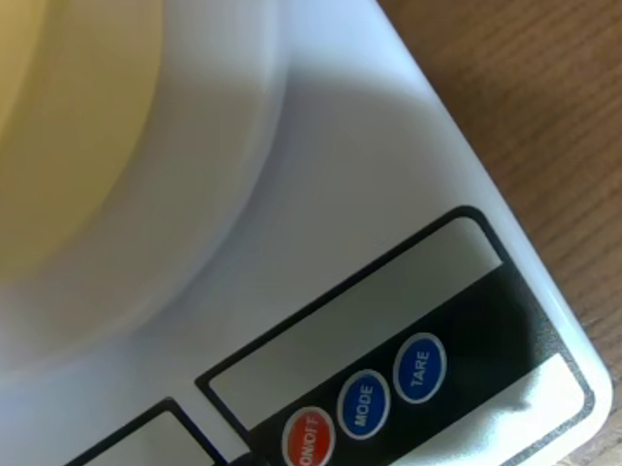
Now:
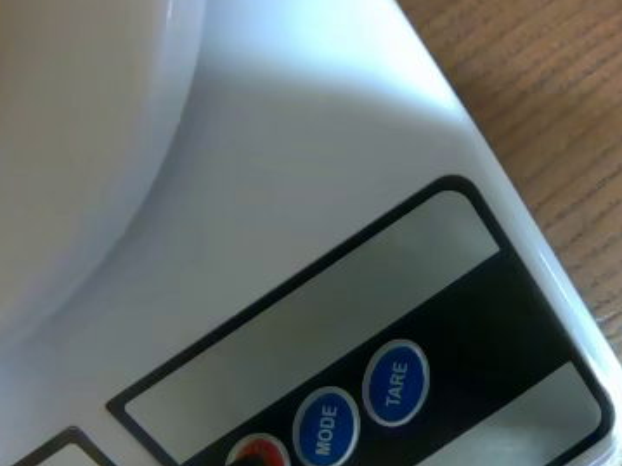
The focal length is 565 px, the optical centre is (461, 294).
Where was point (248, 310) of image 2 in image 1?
[307, 308]
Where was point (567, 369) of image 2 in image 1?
[556, 360]
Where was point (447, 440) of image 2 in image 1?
[459, 416]
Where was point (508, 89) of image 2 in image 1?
[510, 137]
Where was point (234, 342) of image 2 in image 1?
[295, 332]
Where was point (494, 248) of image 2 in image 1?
[498, 262]
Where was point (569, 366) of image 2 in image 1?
[557, 358]
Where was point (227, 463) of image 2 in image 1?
[284, 431]
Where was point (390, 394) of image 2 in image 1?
[415, 376]
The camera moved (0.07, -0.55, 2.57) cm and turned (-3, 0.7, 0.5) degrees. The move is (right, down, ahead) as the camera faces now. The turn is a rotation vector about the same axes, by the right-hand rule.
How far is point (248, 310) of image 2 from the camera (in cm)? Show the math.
Same point in image 1: (307, 308)
Lens distortion: small
Corrected for the turn = (307, 308) rotated by (3, -0.7, -0.5) degrees = (300, 280)
Shift in x = 300 - 248 = 52 px
Pixels from centre = 300 - 461 = -161 px
Depth = (focal length × move right - pixels from centre × move ahead) / shift = (565 × 0.07 - (-161) × 2.57) / 52 = (39.55 - (-413.77)) / 52 = 453.32 / 52 = 8.7 cm
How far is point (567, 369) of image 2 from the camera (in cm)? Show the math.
Same point in image 1: (556, 360)
Lens distortion: small
Corrected for the turn = (556, 360) rotated by (3, -0.7, -0.5) degrees = (549, 329)
Shift in y = 329 - 369 = -40 px
Pixels from centre = 329 - 294 = 35 px
Depth = (focal length × move down - pixels from centre × move ahead) / shift = (565 × (-0.55) - 35 × 2.57) / (-40) = (-310.75 - 89.95) / (-40) = -400.7 / (-40) = 10.0 cm
